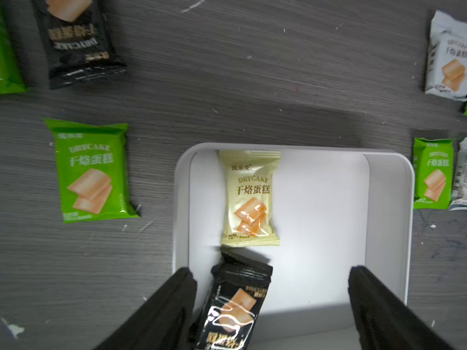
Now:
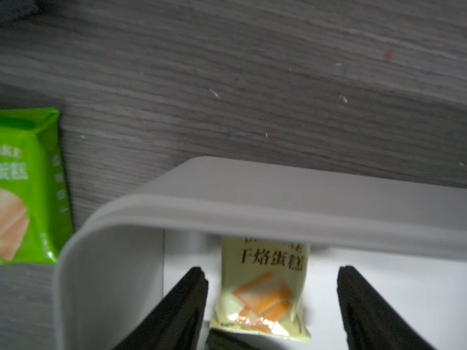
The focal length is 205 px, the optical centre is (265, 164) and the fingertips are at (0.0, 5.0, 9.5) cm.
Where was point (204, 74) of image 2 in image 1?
[209, 101]
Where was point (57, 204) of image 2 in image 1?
[125, 178]
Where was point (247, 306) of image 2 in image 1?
[243, 220]
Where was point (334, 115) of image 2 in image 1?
[276, 117]
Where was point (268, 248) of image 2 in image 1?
[251, 184]
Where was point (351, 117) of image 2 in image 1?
[284, 118]
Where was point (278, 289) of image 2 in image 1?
[259, 207]
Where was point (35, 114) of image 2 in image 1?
[116, 126]
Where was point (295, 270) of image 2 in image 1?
[266, 193]
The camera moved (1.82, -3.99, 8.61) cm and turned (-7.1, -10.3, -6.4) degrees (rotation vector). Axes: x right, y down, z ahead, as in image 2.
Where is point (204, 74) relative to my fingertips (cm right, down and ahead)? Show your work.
Match in image 1: (209, 101)
Lens distortion: small
Corrected for the turn = (209, 101) rotated by (7.1, 10.3, 6.4) degrees = (254, 70)
Shift in x = 254 - 204 = 50 px
Pixels from centre = 254 - 265 = -11 px
Depth = (focal length * move right - pixels from centre * move ahead) / shift = (205 * 1.82 - (-11) * 8.61) / 50 = (373.1 - (-94.71)) / 50 = 467.81 / 50 = 9.4 cm
Right of the camera: about -2.8 cm
Down from the camera: about -3.9 cm
From the fingertips = (right, down, depth) - fingertips = (-2.8, -3.9, 9.4) - (0.0, 5.0, 9.5) = (-2.8, -8.9, -0.1) cm
Would closing now pinch that exact spot? no
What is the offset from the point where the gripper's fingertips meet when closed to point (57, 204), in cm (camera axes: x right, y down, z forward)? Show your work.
Match in image 1: (125, 178)
Lens distortion: small
Corrected for the turn = (125, 178) rotated by (7.1, 10.3, 6.4) degrees = (174, 140)
Shift in x = 174 - 57 = 117 px
Pixels from centre = 174 - 265 = -91 px
Depth = (focal length * move right - pixels from centre * move ahead) / shift = (205 * 1.82 - (-91) * 8.61) / 117 = (373.1 - (-783.51)) / 117 = 1156.61 / 117 = 9.9 cm
Right of the camera = (x - centre x) * depth / focal length = (57 - 265) * 9.9 / 205 = -10.0 cm
Down from the camera = (y - centre y) * depth / focal length = (204 - 164) * 9.9 / 205 = 1.9 cm
From the fingertips = (right, down, depth) - fingertips = (-10.0, 1.9, 9.9) - (0.0, 5.0, 9.5) = (-10.0, -3.1, 0.4) cm
Would closing now pinch that exact spot? no
